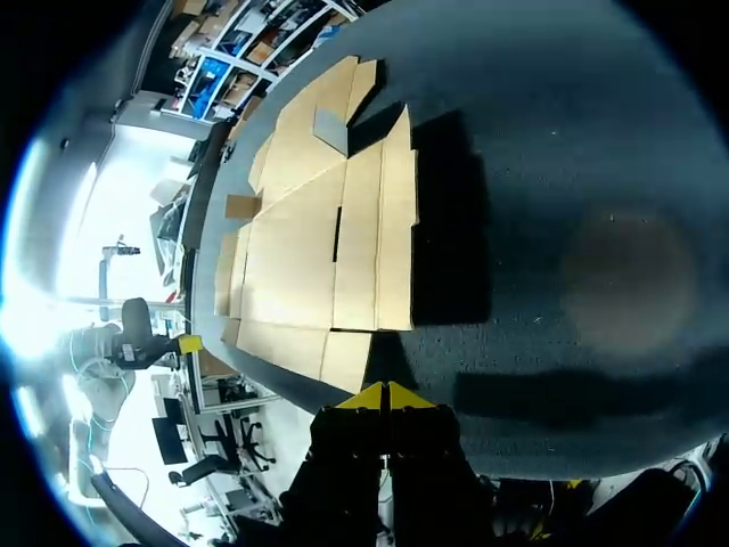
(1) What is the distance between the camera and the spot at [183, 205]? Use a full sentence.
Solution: The distance between the lens and the spot at [183, 205] is 80 in.
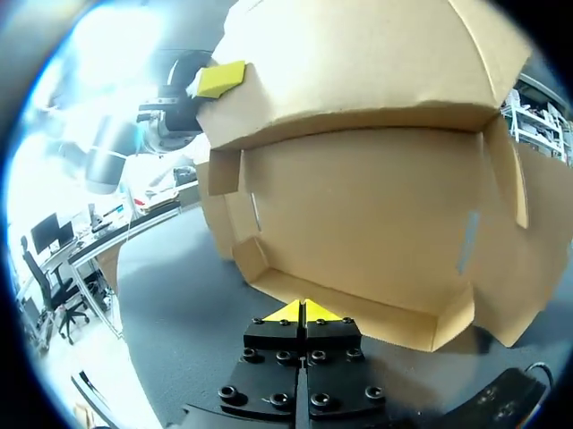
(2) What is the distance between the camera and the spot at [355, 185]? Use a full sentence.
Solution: The distance between the lens and the spot at [355, 185] is 5 in.
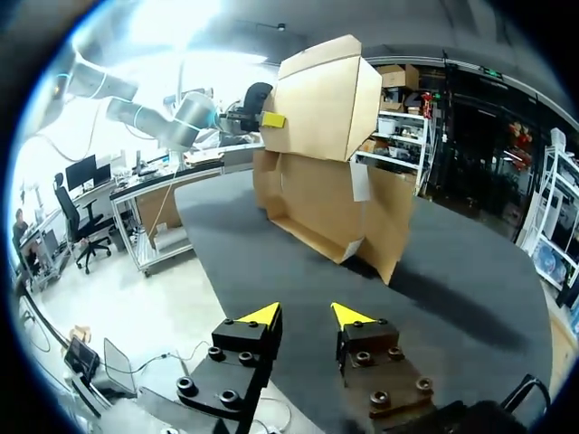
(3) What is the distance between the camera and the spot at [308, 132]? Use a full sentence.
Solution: The distance between the lens and the spot at [308, 132] is 9 in.
